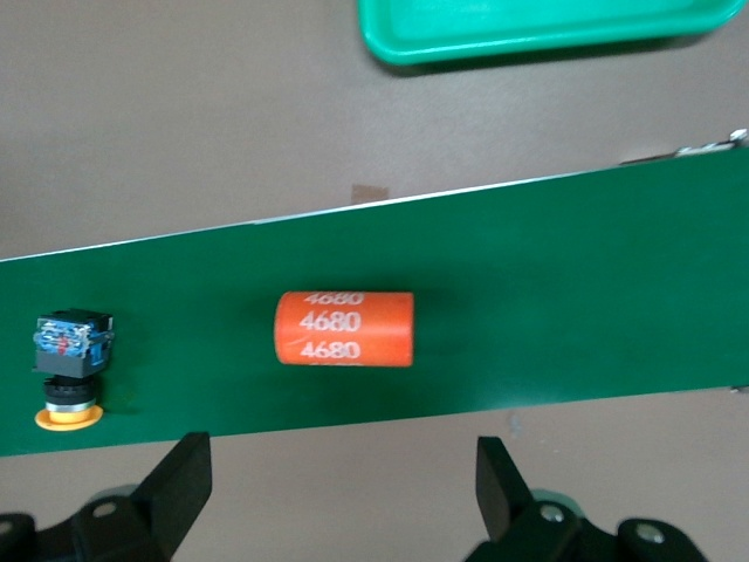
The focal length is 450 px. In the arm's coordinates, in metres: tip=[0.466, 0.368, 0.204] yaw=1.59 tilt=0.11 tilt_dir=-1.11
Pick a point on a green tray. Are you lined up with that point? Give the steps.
Green tray: at (406, 32)
Going straight down, the gripper lands at: (371, 370)
Offset right in the image ≈ 0.015 m
Offset up in the image ≈ 0.212 m
Image right, in the arm's axes = (cos(yaw), sin(yaw)) = (cos(1.59), sin(1.59)) = (-0.019, 1.000)
Image up, in the arm's axes = (-sin(yaw), cos(yaw)) = (-1.000, -0.019)
Move = offset right · image right + offset up · image up = 0.015 · (-0.019, 1.000) + 0.212 · (-1.000, -0.019) = (-0.212, 0.011) m
Goal = tip + move = (0.466, 0.368) + (-0.212, 0.011) = (0.254, 0.379) m
Length of the move = √((-0.212)² + 0.011²) = 0.212 m
Lined up (within 0.02 m)? 0.212 ≥ 0.02, so no
